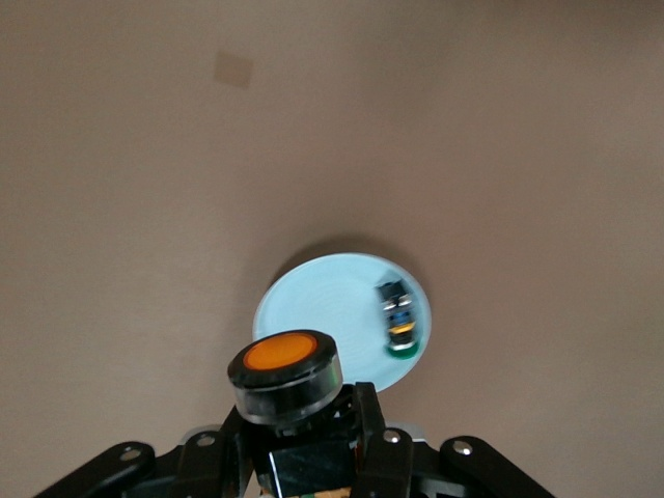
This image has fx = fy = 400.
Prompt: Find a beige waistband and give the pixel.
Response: I don't see a beige waistband.

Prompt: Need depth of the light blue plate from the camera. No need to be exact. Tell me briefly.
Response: Depth: 0.43 metres.

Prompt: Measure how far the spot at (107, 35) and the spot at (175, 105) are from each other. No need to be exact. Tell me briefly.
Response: approx 0.07 metres

